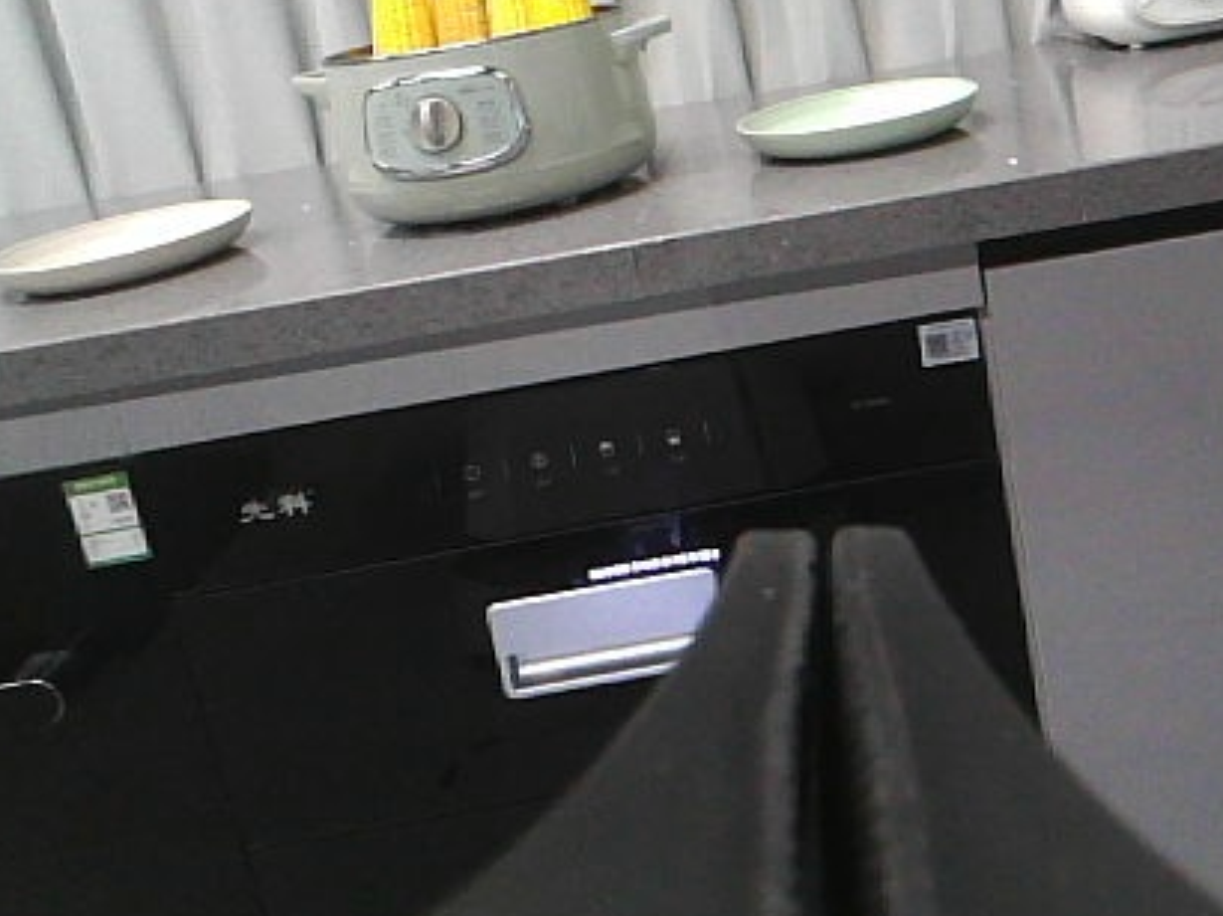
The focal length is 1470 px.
For someone standing behind the camera and looking the same way, is the pale plate @ (836, 135) to their left or right?
Answer:
Right.
Hooking the pale plate @ (836, 135) and towing it leftward across the picture would take it which way, away from the centre or toward the centre?
Answer:
Toward the centre.
